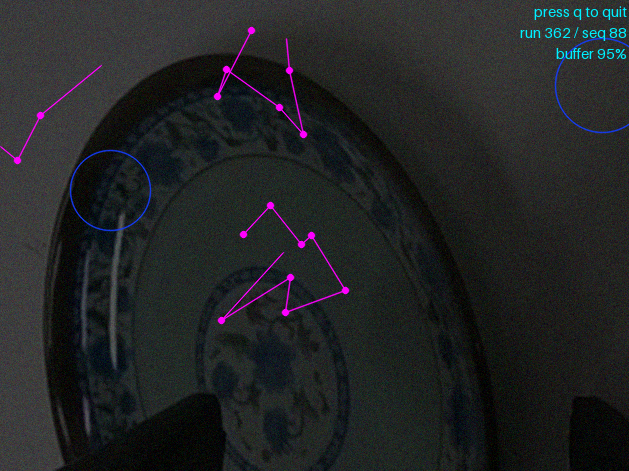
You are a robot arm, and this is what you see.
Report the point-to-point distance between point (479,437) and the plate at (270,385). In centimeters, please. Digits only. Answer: 6.6
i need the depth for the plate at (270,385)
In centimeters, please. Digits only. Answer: 19.9
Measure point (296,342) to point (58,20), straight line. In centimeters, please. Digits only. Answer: 13.0
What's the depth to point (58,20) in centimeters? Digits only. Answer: 25.9
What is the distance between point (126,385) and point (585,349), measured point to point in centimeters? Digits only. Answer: 13.7
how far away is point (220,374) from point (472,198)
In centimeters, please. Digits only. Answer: 8.7
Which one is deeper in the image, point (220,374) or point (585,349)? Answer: point (220,374)
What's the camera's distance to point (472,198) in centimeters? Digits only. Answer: 15.8
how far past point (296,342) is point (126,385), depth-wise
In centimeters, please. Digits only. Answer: 4.3
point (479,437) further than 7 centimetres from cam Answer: yes
